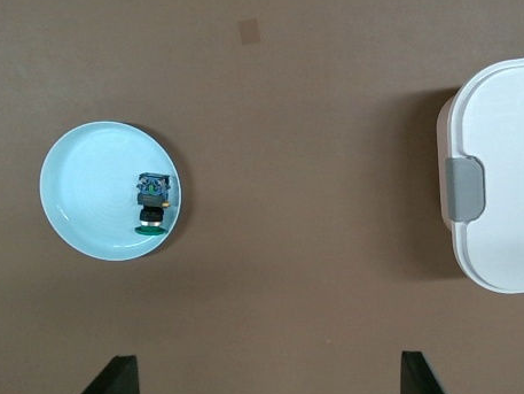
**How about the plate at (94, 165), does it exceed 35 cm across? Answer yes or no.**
no

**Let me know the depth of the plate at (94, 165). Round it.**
23 in

